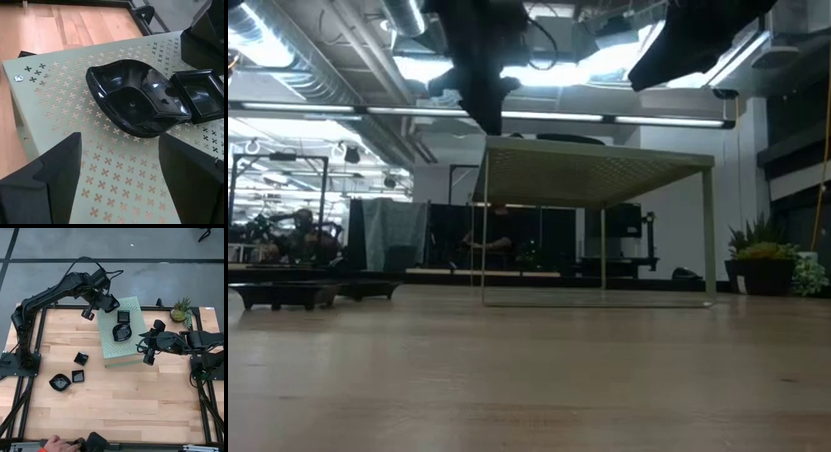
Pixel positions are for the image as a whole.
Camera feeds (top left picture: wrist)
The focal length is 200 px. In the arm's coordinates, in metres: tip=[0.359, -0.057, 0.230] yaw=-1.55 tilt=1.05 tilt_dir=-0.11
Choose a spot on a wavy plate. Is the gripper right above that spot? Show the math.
Wavy plate: at (138, 102)
Spot straight below the gripper: (91, 189)
Offset right in the image ≈ 0.039 m
Offset up in the image ≈ 0.077 m
Image right, in the arm's axes = (cos(yaw), sin(yaw)) = (cos(-1.55), sin(-1.55)) = (0.021, -1.000)
Image up, in the arm's axes = (-sin(yaw), cos(yaw)) = (1.000, 0.021)
Move = offset right · image right + offset up · image up = 0.039 · (0.021, -1.000) + 0.077 · (1.000, 0.021) = (0.078, -0.037) m
Goal = tip + move = (0.359, -0.057) + (0.078, -0.037) = (0.437, -0.094) m
Length of the move = √(0.078² + (-0.037)²) = 0.086 m
Lined up (within 0.02 m)? 0.086 ≥ 0.02, so no
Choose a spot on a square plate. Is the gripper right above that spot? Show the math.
Square plate: at (203, 93)
Spot straight below the gripper: (91, 189)
Offset right in the image ≈ 0.128 m
Offset up in the image ≈ 0.113 m
Image right, in the arm's axes = (cos(yaw), sin(yaw)) = (cos(-1.55), sin(-1.55)) = (0.021, -1.000)
Image up, in the arm's axes = (-sin(yaw), cos(yaw)) = (1.000, 0.021)
Move = offset right · image right + offset up · image up = 0.128 · (0.021, -1.000) + 0.113 · (1.000, 0.021) = (0.116, -0.126) m
Goal = tip + move = (0.359, -0.057) + (0.116, -0.126) = (0.475, -0.183) m
Length of the move = √(0.116² + (-0.126)²) = 0.171 m
Lined up (within 0.02 m)? 0.171 ≥ 0.02, so no
